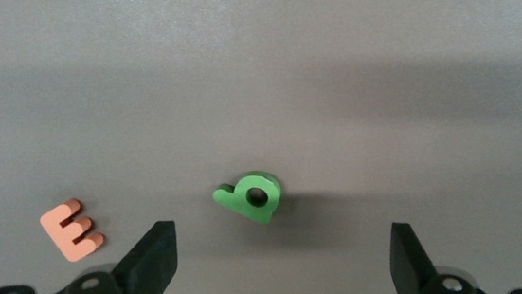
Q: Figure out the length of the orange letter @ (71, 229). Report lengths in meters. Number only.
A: 0.032
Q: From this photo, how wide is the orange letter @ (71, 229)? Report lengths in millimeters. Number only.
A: 22
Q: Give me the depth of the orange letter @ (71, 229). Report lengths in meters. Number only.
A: 0.201
